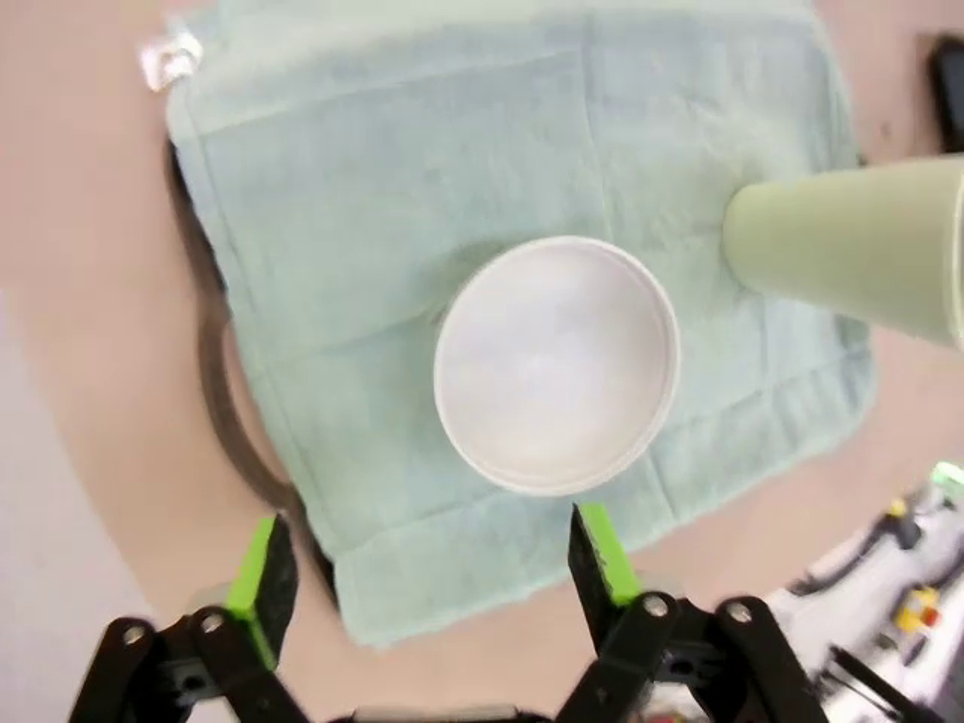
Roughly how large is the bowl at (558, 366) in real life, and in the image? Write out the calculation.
Actual span ≈ 11.7 cm
Opposite edges: (524, 492), (588, 238)
Span in pixels = sqrt((588 - 524)^2 + (492 - 238)^2) = 262 px
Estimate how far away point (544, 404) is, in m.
0.279
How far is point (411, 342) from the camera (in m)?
0.262
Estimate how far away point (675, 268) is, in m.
0.290
